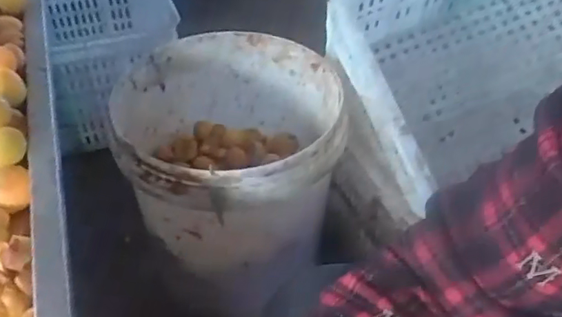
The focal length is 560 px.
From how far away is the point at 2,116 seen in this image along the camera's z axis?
562 mm

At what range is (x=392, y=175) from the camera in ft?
2.473

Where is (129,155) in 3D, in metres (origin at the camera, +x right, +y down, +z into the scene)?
(-0.183, -0.003, 0.675)

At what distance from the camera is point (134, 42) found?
1061 millimetres

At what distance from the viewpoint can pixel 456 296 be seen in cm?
32.6

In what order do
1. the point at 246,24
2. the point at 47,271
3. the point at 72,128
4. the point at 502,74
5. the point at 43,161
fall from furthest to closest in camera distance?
the point at 246,24 > the point at 72,128 > the point at 502,74 > the point at 43,161 > the point at 47,271

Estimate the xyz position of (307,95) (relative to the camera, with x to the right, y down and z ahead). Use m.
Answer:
(0.041, -0.099, 0.878)

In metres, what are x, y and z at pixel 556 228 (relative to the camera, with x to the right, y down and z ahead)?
(0.133, 0.034, 0.269)

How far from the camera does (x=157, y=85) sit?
855mm

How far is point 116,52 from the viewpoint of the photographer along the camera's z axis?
3.458 ft

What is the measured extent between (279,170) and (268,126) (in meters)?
0.294

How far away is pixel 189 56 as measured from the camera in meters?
0.852

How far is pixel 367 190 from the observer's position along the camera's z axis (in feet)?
2.731

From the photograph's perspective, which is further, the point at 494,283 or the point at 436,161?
the point at 436,161

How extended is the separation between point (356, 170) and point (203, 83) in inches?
11.08

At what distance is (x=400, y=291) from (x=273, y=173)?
13.33 inches

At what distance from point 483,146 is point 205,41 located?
474 millimetres

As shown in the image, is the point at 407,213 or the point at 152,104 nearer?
the point at 407,213

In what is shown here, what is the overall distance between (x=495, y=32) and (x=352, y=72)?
1.069 feet

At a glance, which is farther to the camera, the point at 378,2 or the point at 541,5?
the point at 541,5

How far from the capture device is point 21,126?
57.2 centimetres

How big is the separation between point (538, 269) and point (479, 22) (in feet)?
2.549

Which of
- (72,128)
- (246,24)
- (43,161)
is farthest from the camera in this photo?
(246,24)
